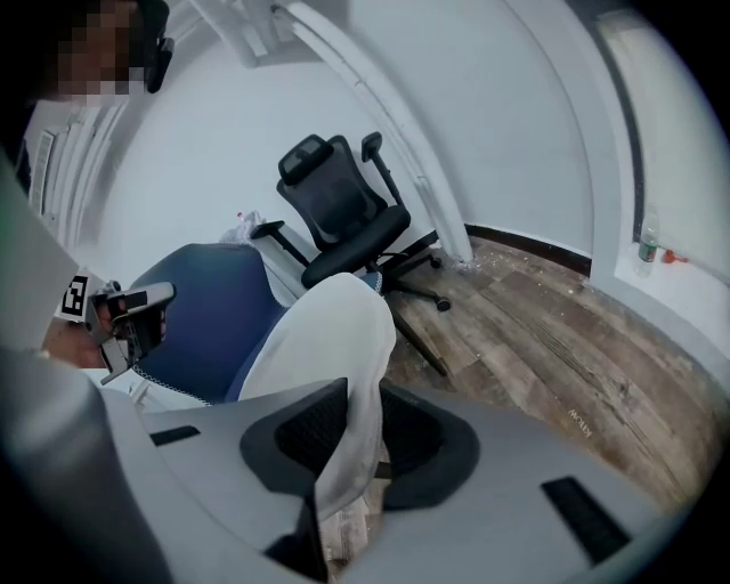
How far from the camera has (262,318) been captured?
0.480 m

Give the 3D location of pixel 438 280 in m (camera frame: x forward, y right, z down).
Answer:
(0.878, 0.393, -0.080)

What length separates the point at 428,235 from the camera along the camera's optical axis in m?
1.213

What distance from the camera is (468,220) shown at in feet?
3.139

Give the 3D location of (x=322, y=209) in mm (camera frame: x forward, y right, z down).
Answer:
(926, -248, -498)

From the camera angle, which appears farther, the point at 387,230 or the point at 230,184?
the point at 230,184

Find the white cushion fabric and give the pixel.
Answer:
[332,332]

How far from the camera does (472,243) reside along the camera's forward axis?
93.5 cm

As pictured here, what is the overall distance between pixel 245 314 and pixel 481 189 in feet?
3.657

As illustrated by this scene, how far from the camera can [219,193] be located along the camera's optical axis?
884mm

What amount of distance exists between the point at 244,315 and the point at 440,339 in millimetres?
669

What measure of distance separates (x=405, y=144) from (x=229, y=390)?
112.2 centimetres

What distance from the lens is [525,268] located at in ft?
1.919

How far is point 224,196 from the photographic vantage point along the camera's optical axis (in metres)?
0.902

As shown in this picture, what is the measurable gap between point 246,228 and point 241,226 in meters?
0.061

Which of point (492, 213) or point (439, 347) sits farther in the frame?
point (492, 213)

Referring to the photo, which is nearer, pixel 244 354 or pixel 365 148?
pixel 244 354

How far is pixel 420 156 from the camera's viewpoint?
0.608m
